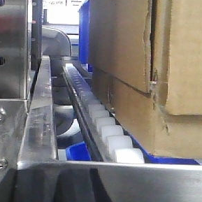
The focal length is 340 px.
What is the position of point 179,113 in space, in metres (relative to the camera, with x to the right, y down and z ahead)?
(0.055, 0.009, 0.260)

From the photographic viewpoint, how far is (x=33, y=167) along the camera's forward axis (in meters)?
0.15

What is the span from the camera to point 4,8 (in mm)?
264

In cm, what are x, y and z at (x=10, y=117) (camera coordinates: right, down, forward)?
(-7.9, 1.5, 29.4)

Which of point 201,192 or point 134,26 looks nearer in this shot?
point 201,192

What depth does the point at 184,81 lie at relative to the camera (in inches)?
10.08

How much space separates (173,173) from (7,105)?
0.16 m

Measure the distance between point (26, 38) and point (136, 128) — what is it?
123mm

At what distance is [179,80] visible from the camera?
0.26 metres

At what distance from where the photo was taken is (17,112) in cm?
29.4

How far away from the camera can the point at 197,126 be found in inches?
10.95

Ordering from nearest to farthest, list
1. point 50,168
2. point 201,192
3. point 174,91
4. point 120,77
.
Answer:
point 50,168 → point 201,192 → point 174,91 → point 120,77

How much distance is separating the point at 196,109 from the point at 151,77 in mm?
39

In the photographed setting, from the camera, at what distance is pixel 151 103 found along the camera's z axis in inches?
10.96

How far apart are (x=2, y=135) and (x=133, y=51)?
136mm

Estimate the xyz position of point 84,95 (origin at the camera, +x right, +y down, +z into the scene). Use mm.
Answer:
(-21, -7, 433)

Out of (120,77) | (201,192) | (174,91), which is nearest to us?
(201,192)

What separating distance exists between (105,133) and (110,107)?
31 mm

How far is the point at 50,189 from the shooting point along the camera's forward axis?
0.09 metres

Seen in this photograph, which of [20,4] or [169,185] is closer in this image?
[169,185]

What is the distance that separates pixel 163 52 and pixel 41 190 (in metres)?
0.19

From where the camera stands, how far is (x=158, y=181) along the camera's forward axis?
18.1 centimetres

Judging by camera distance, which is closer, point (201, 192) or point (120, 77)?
point (201, 192)
